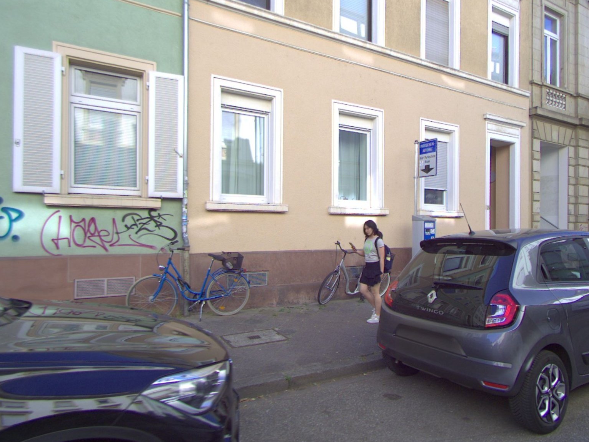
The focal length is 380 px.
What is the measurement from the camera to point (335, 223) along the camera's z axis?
7.57 meters

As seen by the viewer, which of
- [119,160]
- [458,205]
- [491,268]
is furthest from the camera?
[458,205]

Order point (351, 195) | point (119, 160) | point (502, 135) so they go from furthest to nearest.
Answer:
1. point (502, 135)
2. point (351, 195)
3. point (119, 160)

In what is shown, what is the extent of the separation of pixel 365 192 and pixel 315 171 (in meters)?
1.48

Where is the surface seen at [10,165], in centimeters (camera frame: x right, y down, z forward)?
(-376, -70, 512)

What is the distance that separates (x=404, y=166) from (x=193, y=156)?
467 centimetres

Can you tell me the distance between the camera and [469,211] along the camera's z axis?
31.2 ft

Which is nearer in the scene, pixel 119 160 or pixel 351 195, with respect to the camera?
pixel 119 160

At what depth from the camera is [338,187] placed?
8502mm

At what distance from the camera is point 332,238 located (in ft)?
24.6

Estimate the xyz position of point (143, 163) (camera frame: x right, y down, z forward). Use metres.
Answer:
(-2.32, -0.85, 5.89)

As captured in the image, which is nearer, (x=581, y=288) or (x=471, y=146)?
(x=581, y=288)

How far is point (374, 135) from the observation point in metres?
8.06

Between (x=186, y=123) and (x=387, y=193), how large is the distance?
4.39m

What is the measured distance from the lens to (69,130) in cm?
560

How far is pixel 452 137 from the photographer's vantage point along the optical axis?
364 inches

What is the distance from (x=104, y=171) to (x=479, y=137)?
28.6 ft

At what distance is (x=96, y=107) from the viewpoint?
19.2 feet

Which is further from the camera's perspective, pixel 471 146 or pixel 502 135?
pixel 502 135

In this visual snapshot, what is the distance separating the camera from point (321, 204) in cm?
741

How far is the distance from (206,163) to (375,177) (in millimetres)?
3664

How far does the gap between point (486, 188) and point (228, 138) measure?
683 cm

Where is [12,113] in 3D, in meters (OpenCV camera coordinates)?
(-3.73, -1.37, 5.11)
